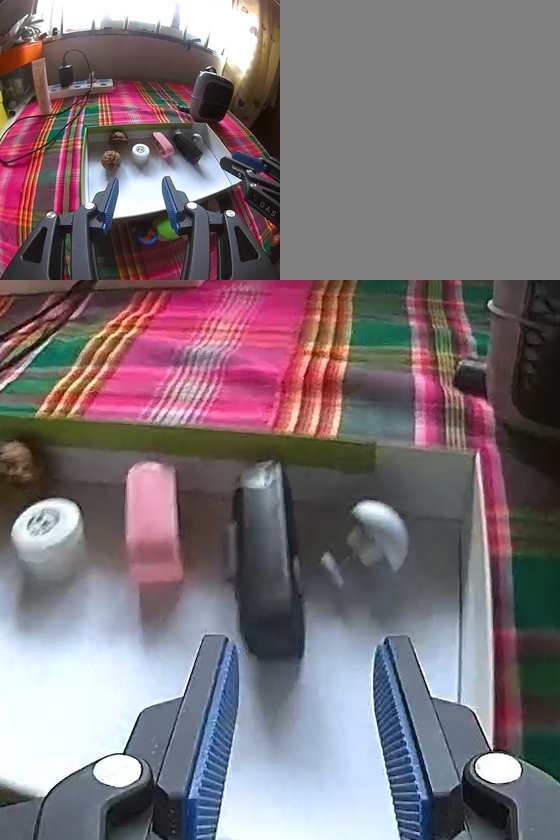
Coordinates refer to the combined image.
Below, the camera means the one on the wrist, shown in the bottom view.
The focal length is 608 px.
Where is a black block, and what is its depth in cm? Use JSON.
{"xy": [268, 560], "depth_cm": 18.7}
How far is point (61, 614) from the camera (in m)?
0.205
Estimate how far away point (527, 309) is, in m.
0.230
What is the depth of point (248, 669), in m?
0.189
